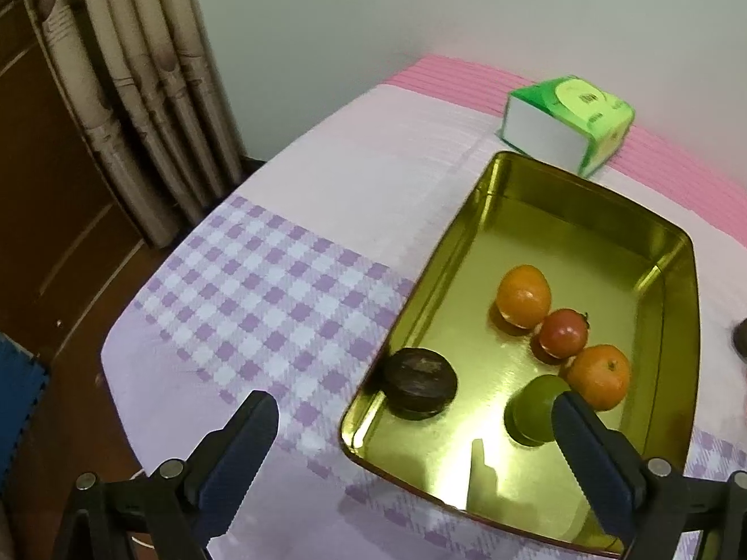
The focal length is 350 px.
A speaker who always confuses left and right asks for 'the right one' of the dark wrinkled fruit at (418, 382) and the red tomato at (564, 331) in this picture. Which do they actually want, the dark wrinkled fruit at (418, 382) or the red tomato at (564, 331)?
Answer: the dark wrinkled fruit
If a line-scan sensor read this frame column by column starting from the left edge, which would it capture first, the red tomato at (564, 331) or the dark wrinkled fruit at (418, 382)?
Answer: the dark wrinkled fruit
To slide the tray at (614, 261) toward the centre of the photo, which side of it should I push, left or right?
Answer: right
